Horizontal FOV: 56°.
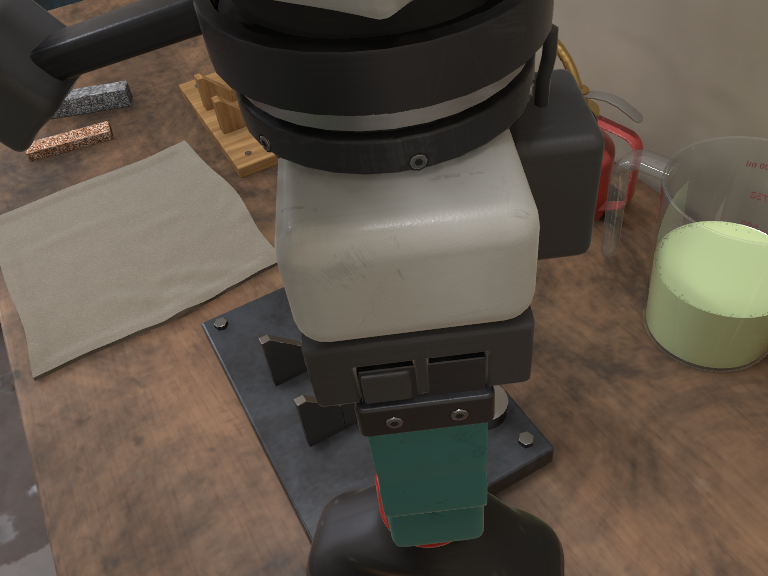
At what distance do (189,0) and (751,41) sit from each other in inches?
21.53

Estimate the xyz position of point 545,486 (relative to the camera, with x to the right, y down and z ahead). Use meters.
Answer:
(0.115, 0.141, 0.514)

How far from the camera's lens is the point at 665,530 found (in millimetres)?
484

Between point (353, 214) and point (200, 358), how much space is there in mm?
524

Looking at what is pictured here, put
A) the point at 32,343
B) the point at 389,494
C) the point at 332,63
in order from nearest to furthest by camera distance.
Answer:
1. the point at 332,63
2. the point at 389,494
3. the point at 32,343

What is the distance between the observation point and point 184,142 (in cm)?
85.5

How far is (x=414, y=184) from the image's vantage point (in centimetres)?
13.5

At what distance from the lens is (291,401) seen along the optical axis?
22.09 inches

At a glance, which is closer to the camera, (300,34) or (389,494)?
(300,34)

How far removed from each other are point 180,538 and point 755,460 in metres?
0.411

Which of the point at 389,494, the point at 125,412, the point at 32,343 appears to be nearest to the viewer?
the point at 389,494

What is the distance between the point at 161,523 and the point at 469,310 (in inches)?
17.72

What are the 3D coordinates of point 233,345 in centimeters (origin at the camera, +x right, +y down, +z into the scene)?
(-12.6, 4.8, 60.7)

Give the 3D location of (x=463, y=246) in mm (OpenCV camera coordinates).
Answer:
(14, -7, 130)

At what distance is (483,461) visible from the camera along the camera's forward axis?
0.184 metres

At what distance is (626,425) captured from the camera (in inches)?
21.33

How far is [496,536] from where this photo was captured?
0.301m

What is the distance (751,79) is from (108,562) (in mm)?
607

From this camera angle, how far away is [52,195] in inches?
31.71

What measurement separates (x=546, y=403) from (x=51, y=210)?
56.6cm

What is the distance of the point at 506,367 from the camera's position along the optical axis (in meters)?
0.157

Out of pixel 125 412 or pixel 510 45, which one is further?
pixel 125 412
